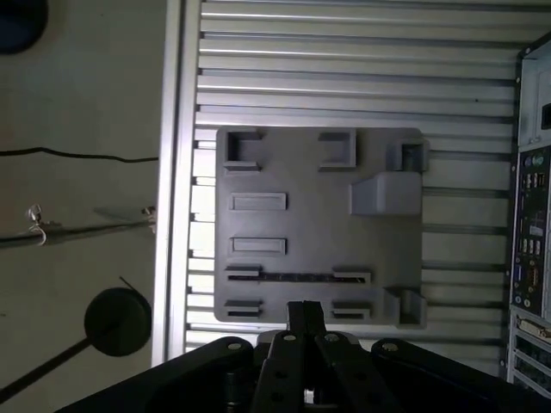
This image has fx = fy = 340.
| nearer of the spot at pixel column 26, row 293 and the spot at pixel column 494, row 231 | The spot at pixel column 494, row 231 |
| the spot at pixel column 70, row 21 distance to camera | 118.0 cm |
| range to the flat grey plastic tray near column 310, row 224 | 35.5 cm |
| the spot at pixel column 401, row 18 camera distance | 35.8 cm |
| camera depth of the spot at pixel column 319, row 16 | 36.2 cm |
